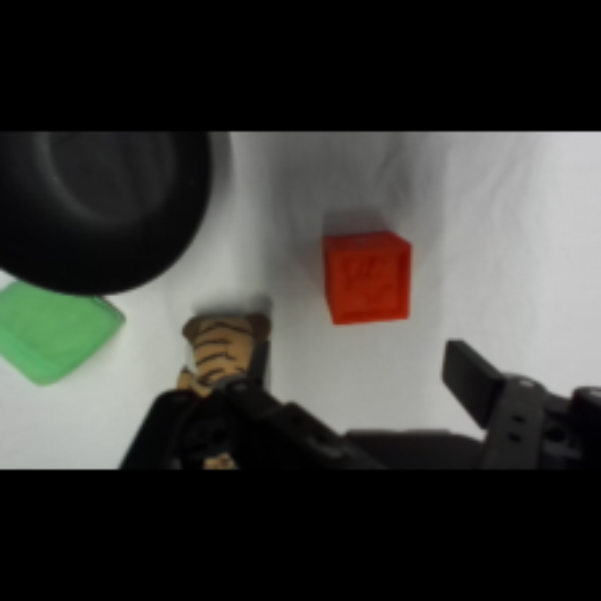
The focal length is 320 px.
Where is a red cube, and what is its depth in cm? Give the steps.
Location: (366, 277)
Opposite edges: (325, 277), (409, 277)
Span in pixels = 409 - 325 = 84 px
Actual span ≈ 5.8 cm
Distance = focal length · actual span / span in pixels = 320 · 5.8 / 84 = 22.1 cm
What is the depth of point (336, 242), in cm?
24.4
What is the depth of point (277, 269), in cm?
27.4
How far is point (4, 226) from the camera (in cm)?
22.1
